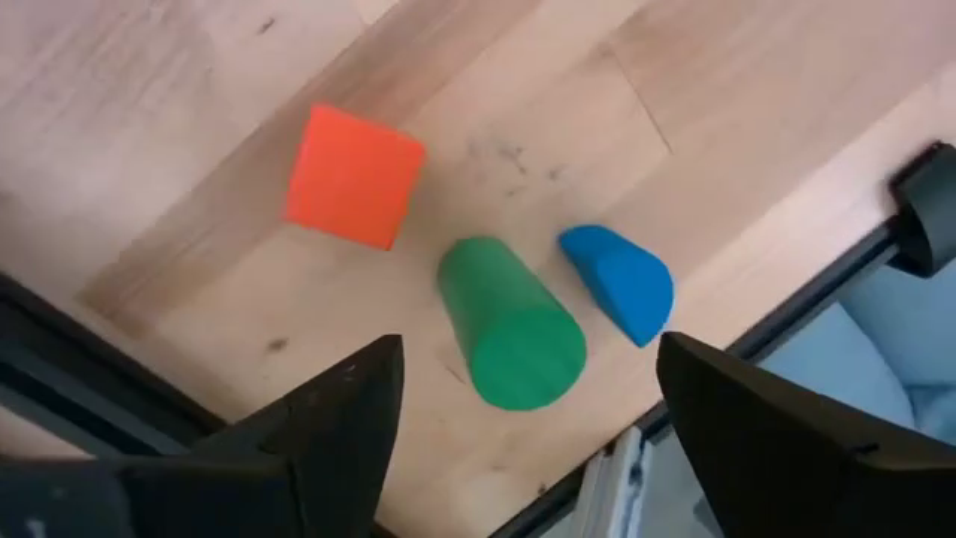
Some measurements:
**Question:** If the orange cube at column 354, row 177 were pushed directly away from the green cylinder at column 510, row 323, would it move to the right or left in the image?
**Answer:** left

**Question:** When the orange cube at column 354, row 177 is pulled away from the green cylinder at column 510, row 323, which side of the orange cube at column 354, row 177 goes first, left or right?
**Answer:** left

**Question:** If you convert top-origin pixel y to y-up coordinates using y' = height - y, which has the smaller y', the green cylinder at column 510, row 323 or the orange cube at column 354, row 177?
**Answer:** the green cylinder

